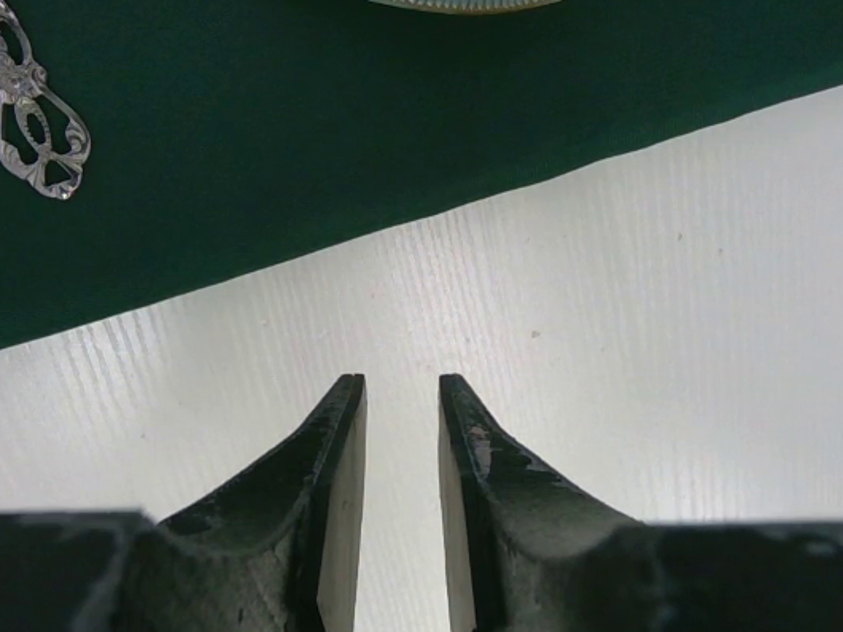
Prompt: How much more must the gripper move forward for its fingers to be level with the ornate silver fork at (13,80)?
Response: About 0.092 meters.

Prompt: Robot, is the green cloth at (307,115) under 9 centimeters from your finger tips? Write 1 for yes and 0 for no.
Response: 0

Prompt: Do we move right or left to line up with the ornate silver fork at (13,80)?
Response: Left.

